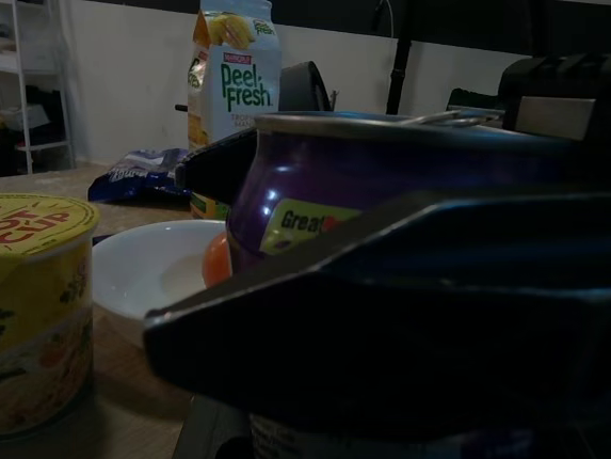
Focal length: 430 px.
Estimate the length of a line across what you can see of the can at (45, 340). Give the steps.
True span ≈ 12.5 cm
Opposite edges: (45, 195), (45, 424)
Span in pixels = 424 - 195 = 229 px
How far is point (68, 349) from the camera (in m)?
0.219
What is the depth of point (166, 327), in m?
0.045
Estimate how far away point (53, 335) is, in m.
0.207
